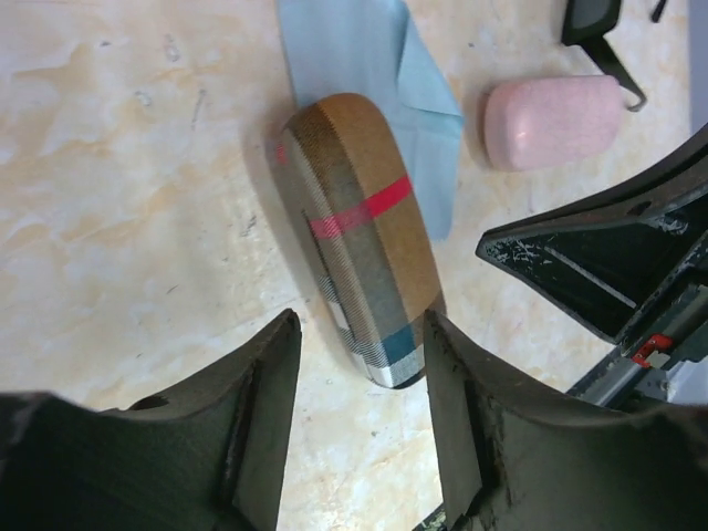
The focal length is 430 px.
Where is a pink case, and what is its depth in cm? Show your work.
Location: (553, 123)
Edges: (551, 78), (555, 166)
Size in the image = sqrt((555 - 551)^2 + (166 - 78)^2) = 88 px
Real size ≈ 6.0 cm
Distance = focal length * real size / size in the image = 430 * 6.0 / 88 = 29.3 cm
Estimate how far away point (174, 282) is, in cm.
19.0
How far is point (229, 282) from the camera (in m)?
0.205
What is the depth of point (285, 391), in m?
0.121
